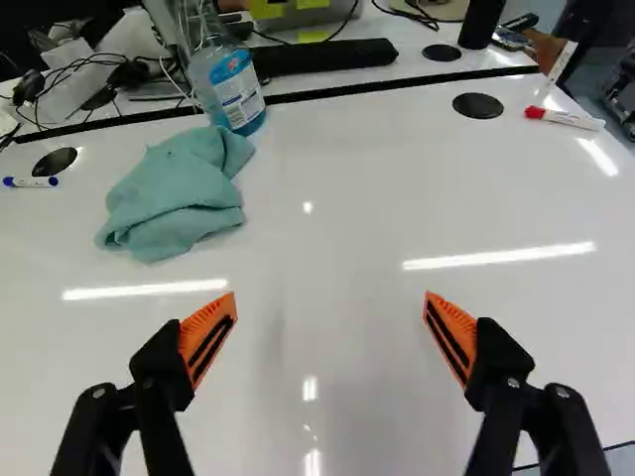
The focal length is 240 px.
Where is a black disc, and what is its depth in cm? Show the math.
Location: (472, 104)
Endpoints: (452, 105), (502, 105)
Size in pixels = 502 − 452 = 50 px
Real size ≈ 9.1 cm
Distance = focal length × real size ÷ size in pixels = 240 × 9.1 ÷ 50 = 43.7 cm
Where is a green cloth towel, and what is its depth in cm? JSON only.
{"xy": [177, 198], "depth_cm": 30.2}
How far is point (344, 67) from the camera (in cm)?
54.5
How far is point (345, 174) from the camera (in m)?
0.375
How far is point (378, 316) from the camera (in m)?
0.255
